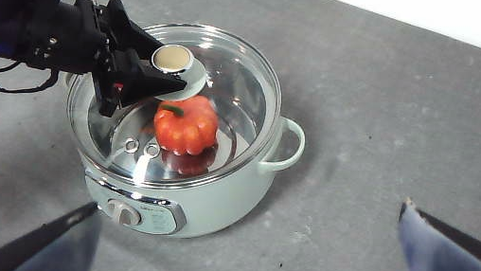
To line the gripper up with the pot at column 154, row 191, it needs to move 9.6 centimeters to the left.
The fingertips would draw level with the pot after a forward move of 26.1 centimeters.
